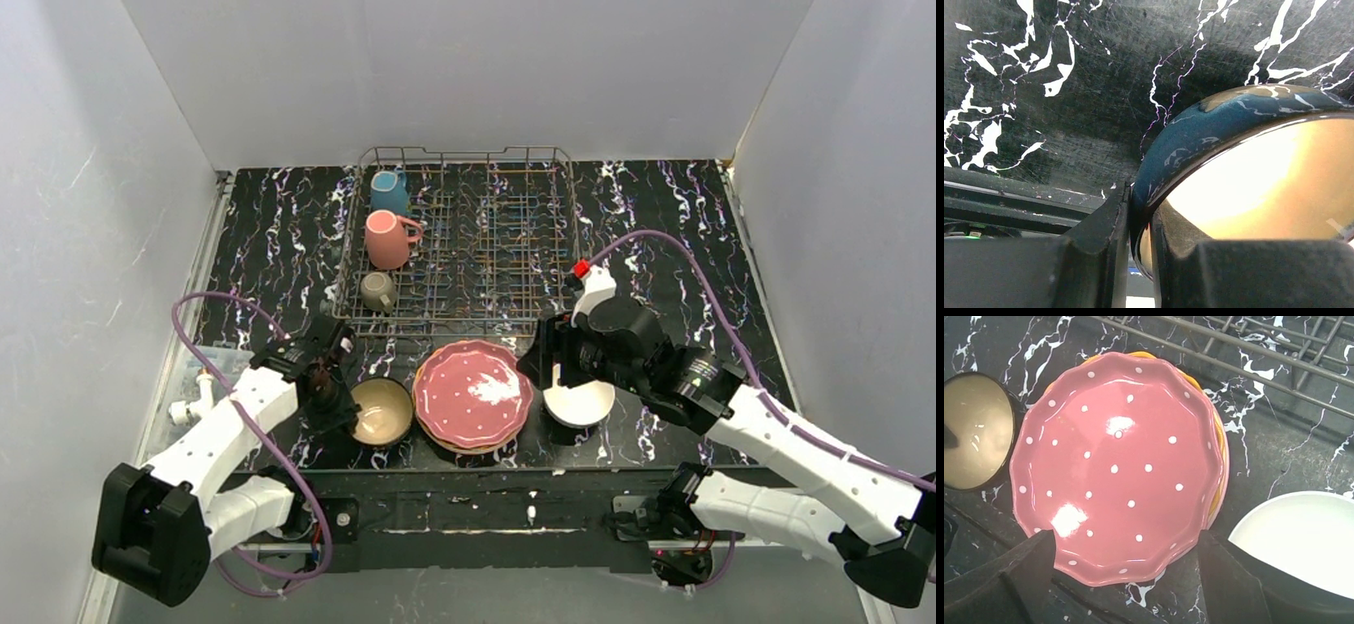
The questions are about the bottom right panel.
Q1. Identify whether the orange plate seen at (1218, 461) is left or right of the gripper in the image.
A1. Right.

Q2. does the white bowl seen at (1327, 549) fall within 30 cm of gripper tips
(Y/N)
A2. Y.

Q3. Along the gripper's forward direction, how far do the fingertips have left to the orange plate seen at (1218, 461)?
A3. About 10.2 cm.

